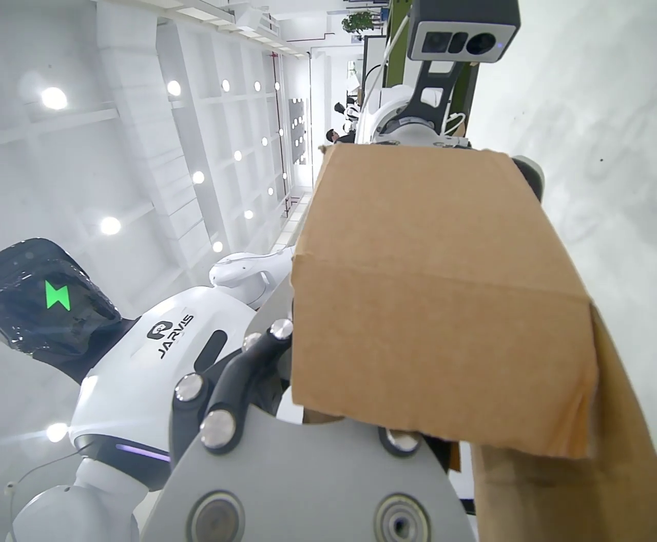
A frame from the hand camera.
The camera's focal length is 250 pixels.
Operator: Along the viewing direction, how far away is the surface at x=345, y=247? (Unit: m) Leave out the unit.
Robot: 0.07
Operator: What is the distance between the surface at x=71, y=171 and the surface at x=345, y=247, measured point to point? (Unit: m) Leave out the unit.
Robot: 4.55
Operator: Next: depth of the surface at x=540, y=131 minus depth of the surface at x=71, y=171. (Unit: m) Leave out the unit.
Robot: -2.68
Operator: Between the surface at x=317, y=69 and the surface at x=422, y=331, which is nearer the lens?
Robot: surface at x=422, y=331
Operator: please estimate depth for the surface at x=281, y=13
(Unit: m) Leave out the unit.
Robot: 4.15
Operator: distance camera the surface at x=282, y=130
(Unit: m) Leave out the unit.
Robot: 6.58
